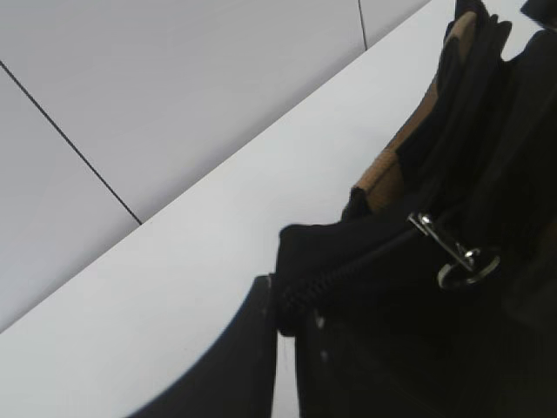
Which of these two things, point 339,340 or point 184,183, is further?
point 184,183

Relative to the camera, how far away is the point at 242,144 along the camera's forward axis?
1.684 feet

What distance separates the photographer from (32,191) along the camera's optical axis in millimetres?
393

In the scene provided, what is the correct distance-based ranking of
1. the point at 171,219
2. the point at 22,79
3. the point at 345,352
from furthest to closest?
the point at 171,219, the point at 22,79, the point at 345,352

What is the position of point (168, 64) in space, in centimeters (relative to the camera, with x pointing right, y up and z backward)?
(-10.8, 12.7, -41.0)

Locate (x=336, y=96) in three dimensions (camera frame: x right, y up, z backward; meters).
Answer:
(0.064, 0.116, -0.494)

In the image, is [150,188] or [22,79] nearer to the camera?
[22,79]

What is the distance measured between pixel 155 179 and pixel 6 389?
0.231m

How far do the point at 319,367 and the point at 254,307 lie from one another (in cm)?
2.6

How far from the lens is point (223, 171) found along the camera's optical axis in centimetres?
46.7

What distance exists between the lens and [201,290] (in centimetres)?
37.4

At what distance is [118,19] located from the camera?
0.364m

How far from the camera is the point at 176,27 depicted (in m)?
0.397

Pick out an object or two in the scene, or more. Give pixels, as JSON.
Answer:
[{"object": "zipper", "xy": [348, 266]}]

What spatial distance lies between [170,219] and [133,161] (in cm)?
7.2

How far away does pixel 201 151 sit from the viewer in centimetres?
48.5

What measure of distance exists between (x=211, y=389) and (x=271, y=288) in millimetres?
41

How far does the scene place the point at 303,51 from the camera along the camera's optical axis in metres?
0.508
